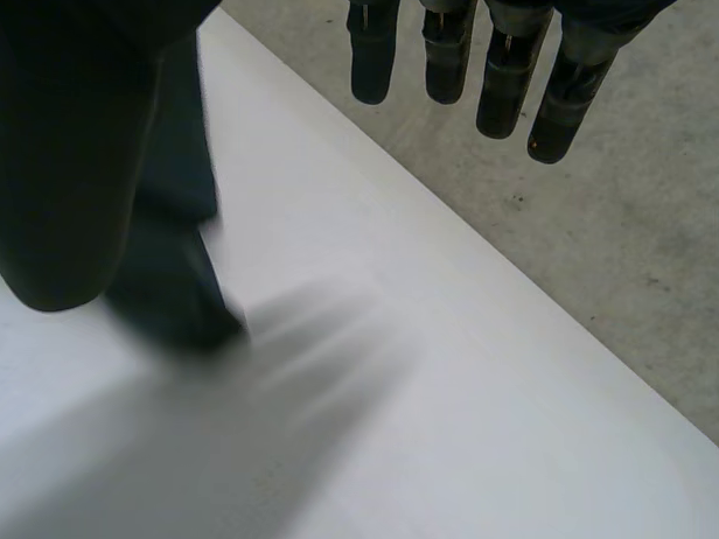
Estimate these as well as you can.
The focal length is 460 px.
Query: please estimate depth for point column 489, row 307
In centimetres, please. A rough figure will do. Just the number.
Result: 59
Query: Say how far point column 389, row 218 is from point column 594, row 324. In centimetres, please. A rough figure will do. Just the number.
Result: 33
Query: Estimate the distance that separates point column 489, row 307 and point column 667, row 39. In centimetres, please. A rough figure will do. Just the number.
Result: 38
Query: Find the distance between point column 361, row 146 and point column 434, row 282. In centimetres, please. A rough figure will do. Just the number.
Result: 26
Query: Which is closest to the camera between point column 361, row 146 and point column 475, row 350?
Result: point column 475, row 350
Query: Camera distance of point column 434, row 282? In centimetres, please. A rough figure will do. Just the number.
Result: 58
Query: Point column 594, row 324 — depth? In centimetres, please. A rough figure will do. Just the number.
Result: 65
